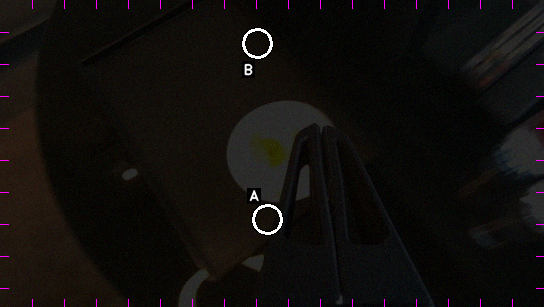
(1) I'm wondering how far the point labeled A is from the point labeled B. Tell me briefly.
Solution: Roughly 25.4 cm in a straight line.
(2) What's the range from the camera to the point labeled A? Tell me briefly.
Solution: Depth: 41.1 cm.
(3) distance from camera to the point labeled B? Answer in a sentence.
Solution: That's 50.5 cm.
